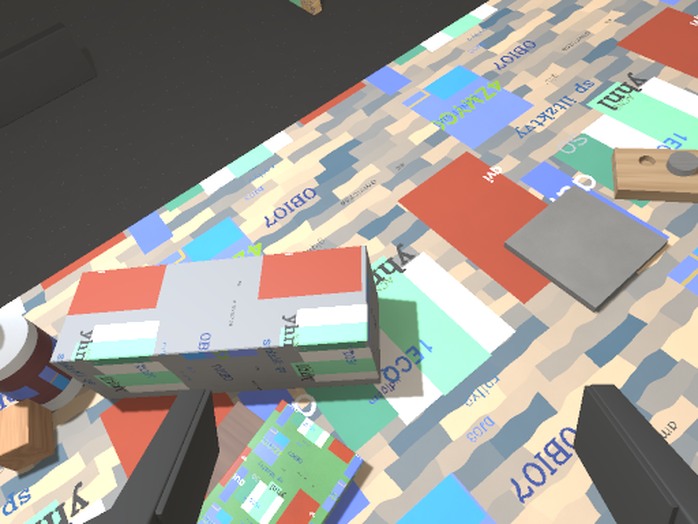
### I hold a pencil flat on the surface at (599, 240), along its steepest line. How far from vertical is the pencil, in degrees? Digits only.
90

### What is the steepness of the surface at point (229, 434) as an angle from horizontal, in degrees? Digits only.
0

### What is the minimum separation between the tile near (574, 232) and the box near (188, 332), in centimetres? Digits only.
12

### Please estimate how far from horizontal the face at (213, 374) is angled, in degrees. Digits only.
90

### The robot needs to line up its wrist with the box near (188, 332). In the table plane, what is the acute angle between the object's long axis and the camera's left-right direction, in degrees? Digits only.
0

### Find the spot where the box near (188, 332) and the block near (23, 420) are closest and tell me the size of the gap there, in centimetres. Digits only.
5

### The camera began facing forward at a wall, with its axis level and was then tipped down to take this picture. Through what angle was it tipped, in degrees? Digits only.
54

